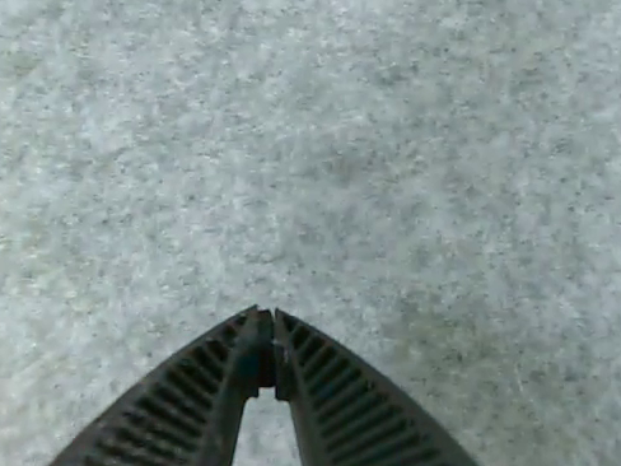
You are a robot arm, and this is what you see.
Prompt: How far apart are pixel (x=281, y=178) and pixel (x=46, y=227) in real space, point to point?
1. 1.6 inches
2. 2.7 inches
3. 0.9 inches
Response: 2

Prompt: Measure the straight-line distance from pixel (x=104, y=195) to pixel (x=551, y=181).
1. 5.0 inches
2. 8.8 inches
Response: 1

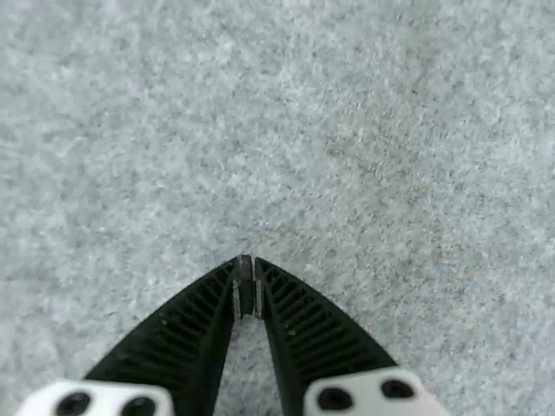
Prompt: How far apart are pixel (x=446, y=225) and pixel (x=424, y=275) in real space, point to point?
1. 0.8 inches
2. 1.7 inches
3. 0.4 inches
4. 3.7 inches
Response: 1

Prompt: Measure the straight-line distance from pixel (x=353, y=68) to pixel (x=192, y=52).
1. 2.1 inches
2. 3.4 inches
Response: 1

